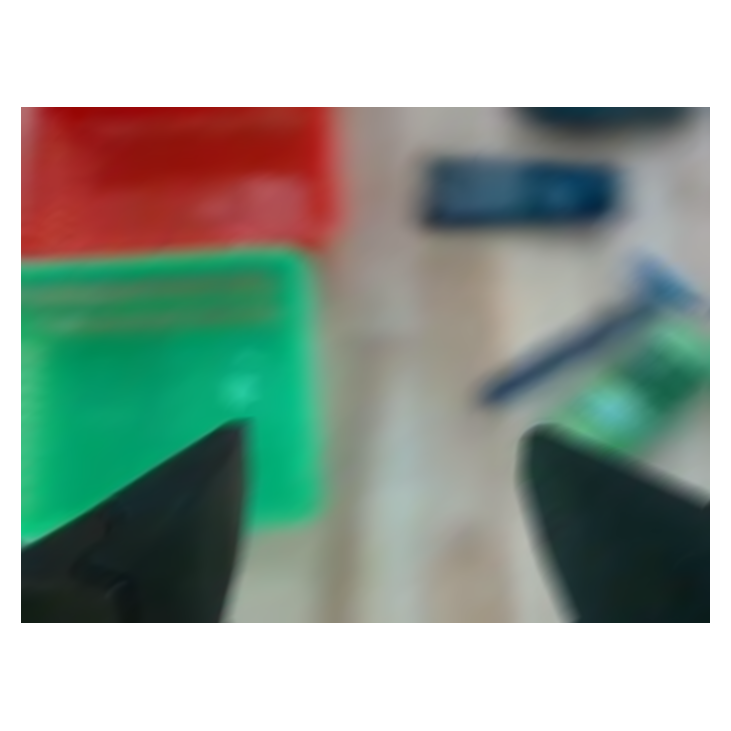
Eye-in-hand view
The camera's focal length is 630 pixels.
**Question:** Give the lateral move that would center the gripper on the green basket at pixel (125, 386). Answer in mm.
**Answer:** Around 110 mm to the left.

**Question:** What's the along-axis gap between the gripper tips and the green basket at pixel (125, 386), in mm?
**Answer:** 180 mm ahead.

